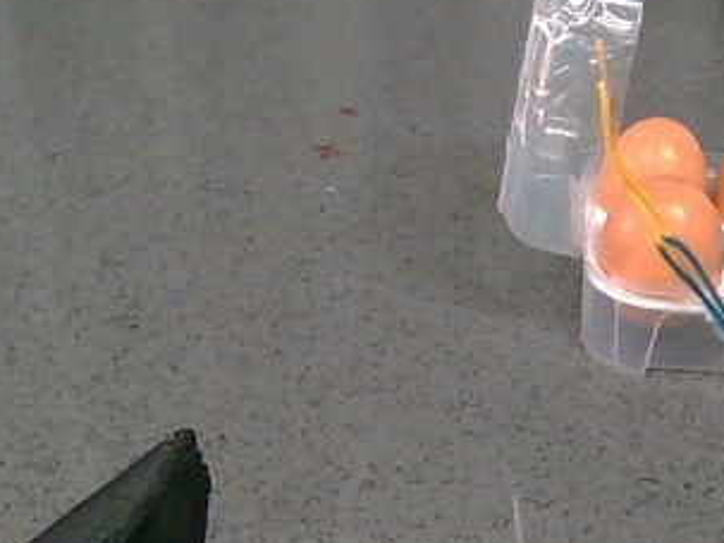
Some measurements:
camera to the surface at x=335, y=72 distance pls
562 millimetres
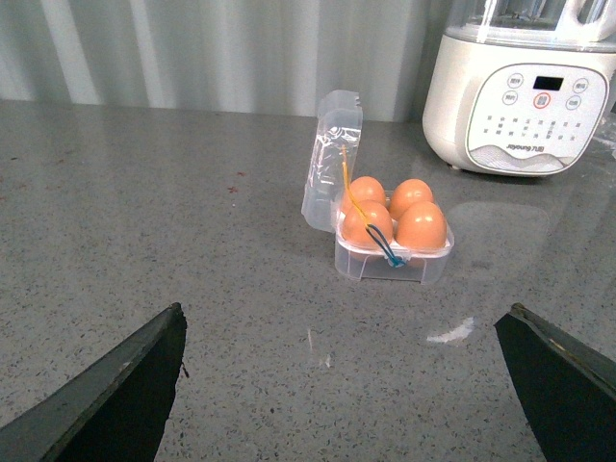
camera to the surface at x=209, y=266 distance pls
339 millimetres
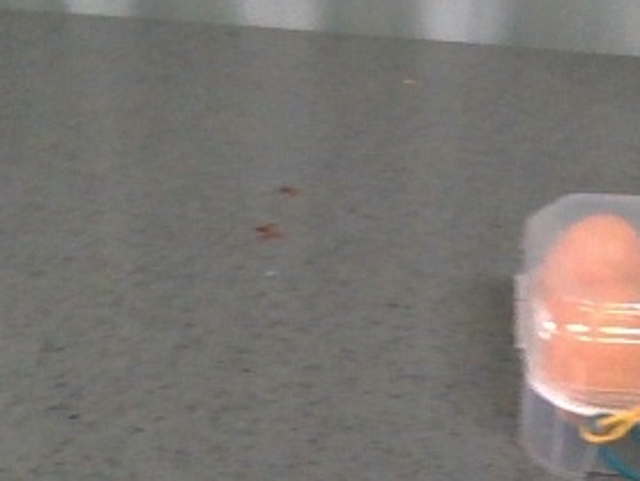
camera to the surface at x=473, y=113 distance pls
612 millimetres
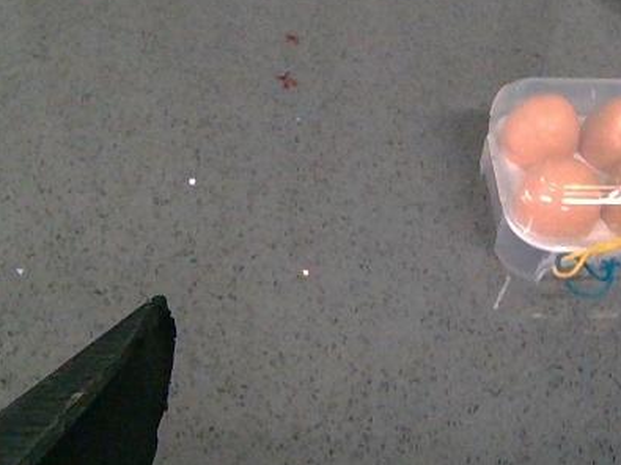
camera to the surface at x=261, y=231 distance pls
347 millimetres
